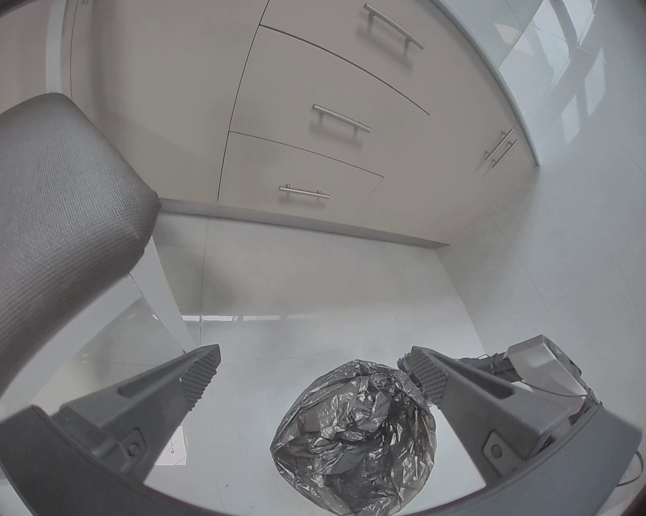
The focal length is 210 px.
In camera coordinates, the point at <431, 194> has a depth of 70.9 cm.
The actual distance between the point at <325, 84> and the point at <203, 195> is close to 41.3 cm.
The depth at the point at <127, 243> is 7.3 cm.
Along the camera's viewing axis, the point at <496, 207> is 88.9 cm out.
